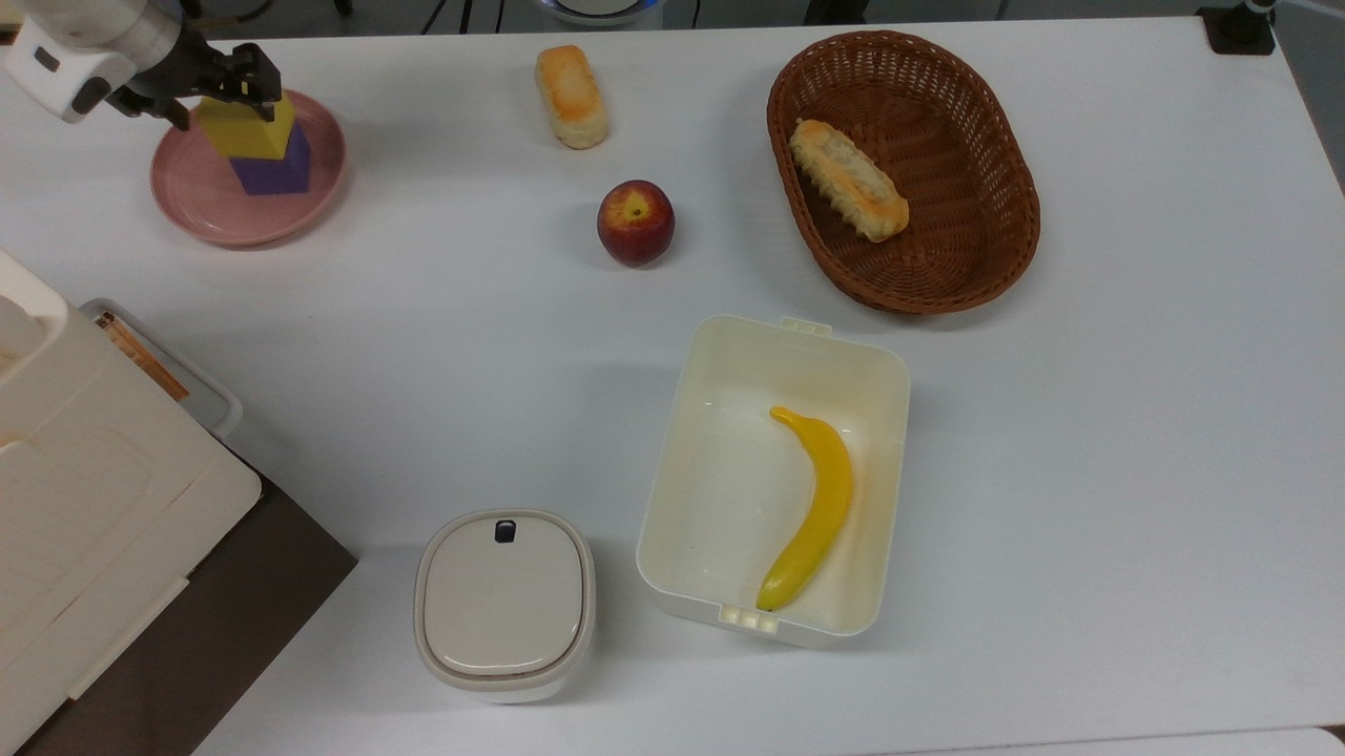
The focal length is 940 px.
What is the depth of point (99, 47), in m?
0.668
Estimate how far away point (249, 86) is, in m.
0.845
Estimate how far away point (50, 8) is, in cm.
61.5
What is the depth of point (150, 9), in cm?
67.5
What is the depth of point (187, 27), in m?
0.741
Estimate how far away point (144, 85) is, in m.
0.742
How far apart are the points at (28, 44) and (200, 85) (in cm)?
13.3
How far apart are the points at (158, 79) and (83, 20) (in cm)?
9.7
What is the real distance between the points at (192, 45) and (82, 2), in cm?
12.8
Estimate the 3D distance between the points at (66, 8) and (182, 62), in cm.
12.2
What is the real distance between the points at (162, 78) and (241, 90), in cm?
9.4
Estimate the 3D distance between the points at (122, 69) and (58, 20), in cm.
6.0
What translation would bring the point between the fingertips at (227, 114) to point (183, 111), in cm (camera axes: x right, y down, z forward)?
-3.8, -0.1, -0.7
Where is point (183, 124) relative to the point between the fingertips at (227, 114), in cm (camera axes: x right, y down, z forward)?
-3.6, 1.2, -1.0
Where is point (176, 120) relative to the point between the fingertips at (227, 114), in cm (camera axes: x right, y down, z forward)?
-3.6, 1.2, -2.5
